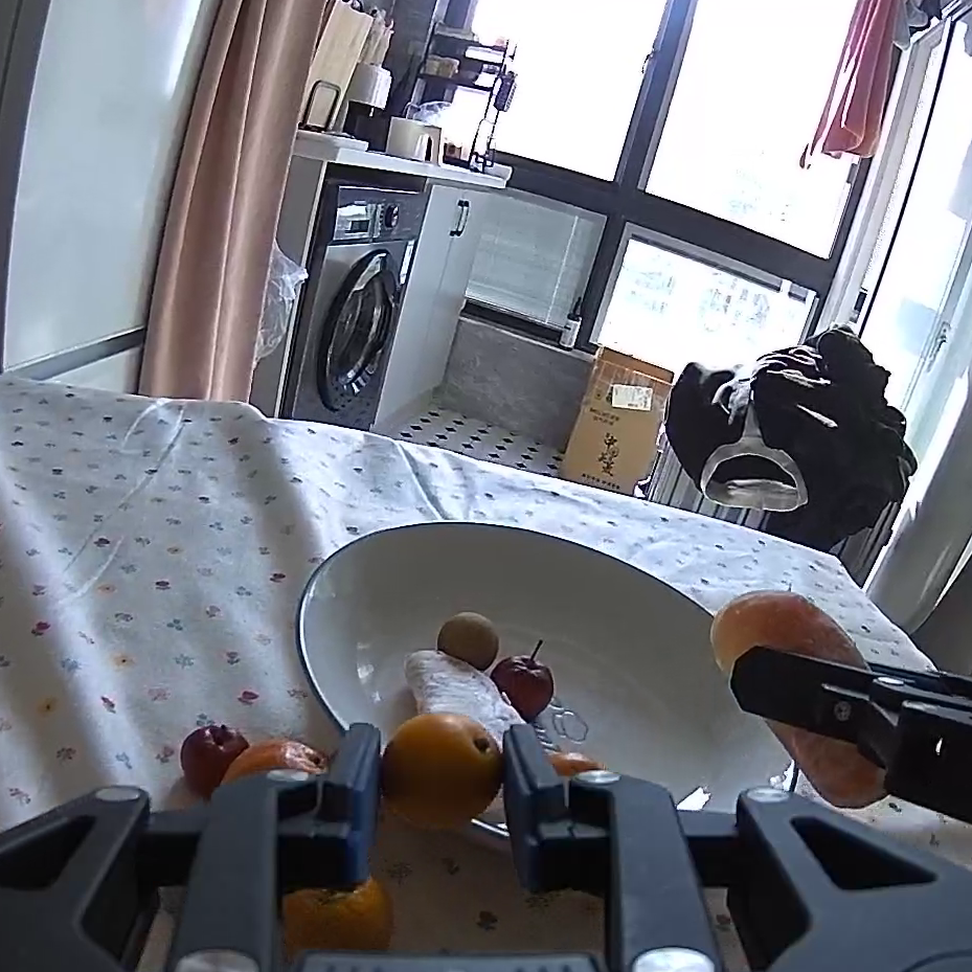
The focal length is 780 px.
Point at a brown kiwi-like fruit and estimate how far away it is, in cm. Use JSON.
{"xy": [468, 636], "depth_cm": 31.9}
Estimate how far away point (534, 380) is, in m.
2.789
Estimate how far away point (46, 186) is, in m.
0.799
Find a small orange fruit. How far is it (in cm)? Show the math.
Position in the image: (439, 777)
Edges: (442, 714), (442, 827)
Span in the image = 827 − 714 = 113 px
True span ≈ 2.2 cm
Depth = focal length × true span / span in the image = 780 × 2.2 / 113 = 15.2 cm
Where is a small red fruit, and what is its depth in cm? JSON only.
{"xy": [212, 745], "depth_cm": 23.9}
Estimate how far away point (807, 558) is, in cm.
57.6
